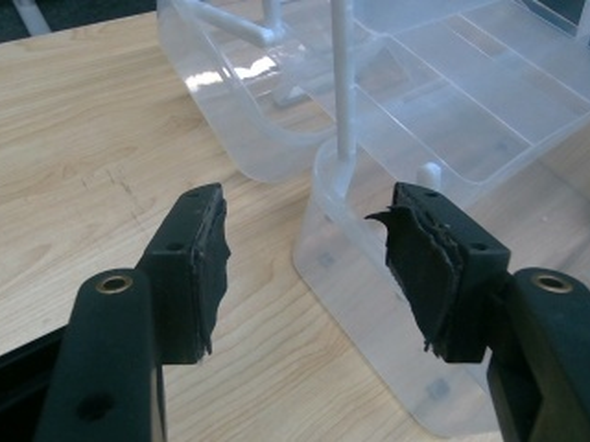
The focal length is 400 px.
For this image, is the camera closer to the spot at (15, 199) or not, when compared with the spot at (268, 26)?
no
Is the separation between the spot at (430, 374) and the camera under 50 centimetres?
yes
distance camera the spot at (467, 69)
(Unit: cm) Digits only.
28.1
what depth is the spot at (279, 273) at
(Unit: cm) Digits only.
29.9
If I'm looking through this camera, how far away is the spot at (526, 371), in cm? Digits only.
7.2
